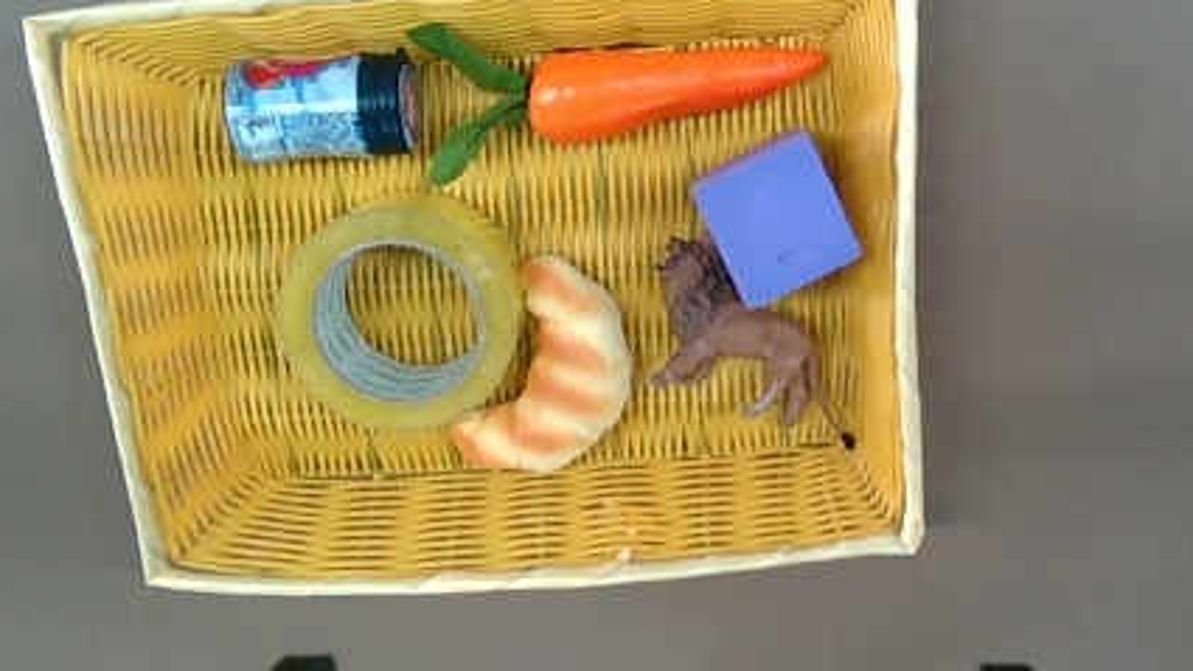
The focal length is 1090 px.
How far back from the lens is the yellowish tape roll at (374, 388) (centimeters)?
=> 53.3 centimeters
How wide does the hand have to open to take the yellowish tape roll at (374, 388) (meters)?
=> 0.115 meters
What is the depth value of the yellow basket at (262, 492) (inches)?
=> 22.9 inches
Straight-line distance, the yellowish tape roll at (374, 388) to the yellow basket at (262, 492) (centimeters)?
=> 10.9 centimeters
